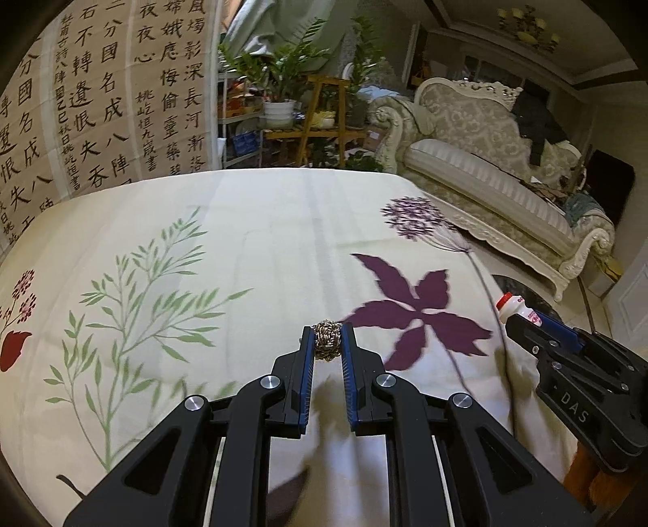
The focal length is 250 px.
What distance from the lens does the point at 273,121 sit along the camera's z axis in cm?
96.2

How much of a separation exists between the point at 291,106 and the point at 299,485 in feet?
3.983

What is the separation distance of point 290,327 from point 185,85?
0.936m

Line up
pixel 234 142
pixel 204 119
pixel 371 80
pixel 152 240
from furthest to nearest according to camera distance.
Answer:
pixel 371 80
pixel 234 142
pixel 204 119
pixel 152 240

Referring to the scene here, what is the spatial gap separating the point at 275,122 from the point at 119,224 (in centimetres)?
96.8

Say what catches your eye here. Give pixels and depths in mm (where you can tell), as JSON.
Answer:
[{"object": "calligraphy screen", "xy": [101, 106]}, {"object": "small crumpled metallic ball", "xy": [326, 339], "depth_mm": 125}, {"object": "flowered tablecloth", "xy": [243, 251], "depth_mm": 219}, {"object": "wooden stand", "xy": [311, 108], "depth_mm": 935}]

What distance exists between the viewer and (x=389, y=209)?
30.5cm

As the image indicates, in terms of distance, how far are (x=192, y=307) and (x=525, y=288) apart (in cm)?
52.8

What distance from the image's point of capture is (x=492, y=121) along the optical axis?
135.6 centimetres

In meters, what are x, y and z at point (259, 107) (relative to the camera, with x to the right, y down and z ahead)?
(-0.359, -0.878, 1.080)

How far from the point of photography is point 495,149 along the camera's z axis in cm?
143.0

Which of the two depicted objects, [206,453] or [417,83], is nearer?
[206,453]

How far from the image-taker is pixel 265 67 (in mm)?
848

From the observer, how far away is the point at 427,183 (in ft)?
4.577

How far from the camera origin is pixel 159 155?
0.670 meters

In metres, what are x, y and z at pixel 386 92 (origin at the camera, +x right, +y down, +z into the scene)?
(0.630, -1.890, 2.061)

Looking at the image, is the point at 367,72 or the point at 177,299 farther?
the point at 367,72

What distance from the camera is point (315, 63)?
1.070 meters
